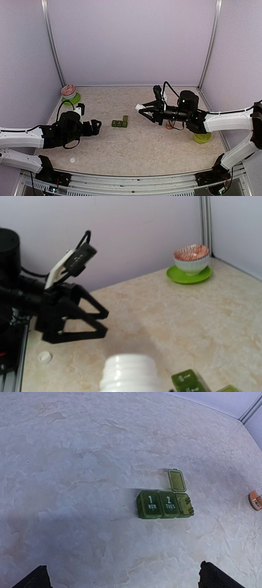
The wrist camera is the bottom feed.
10 cm — is the containers at (164,503) closer than that to the camera? Return a boolean.
False

What's the camera depth reading for the spot at pixel (23,570)? Roughly is fine.
17 cm.

Is the camera closer to the spot at pixel (259,406) than to the spot at pixel (87,526)? Return a boolean.
False

For my depth test, please say which of the spot at pixel (6,547) and the spot at pixel (164,560) is the farther object.
The spot at pixel (164,560).

